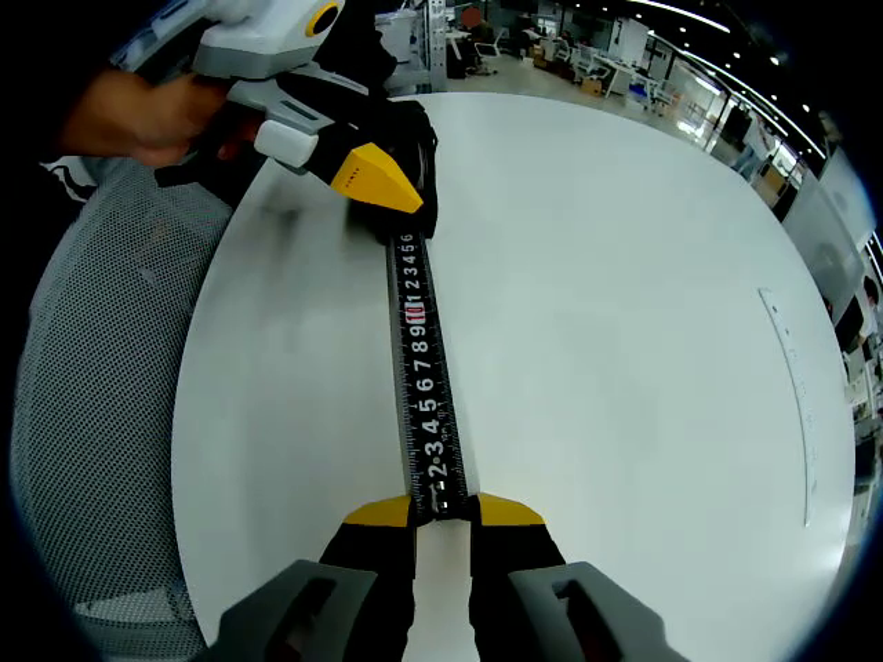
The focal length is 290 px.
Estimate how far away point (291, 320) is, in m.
0.17
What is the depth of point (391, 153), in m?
0.15
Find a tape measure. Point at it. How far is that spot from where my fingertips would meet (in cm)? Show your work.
Where the fingertips would meet: pixel (454, 483), depth ~ 12.5 cm
Tape measure: pixel (436, 479), depth ~ 10.8 cm
Ahead = object depth - fingertip depth = 10.8 - 12.5 = -1.7 cm
Right of the fingertips ~ -0.8 cm
Down from the fingertips ~ -1.1 cm
Total distance = sqrt(ahead**2 + right**2 + down**2) = sqrt((-1.7)**2 + (-0.8)**2 + (-1.1)**2) = 2.2 cm
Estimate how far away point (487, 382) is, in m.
0.14
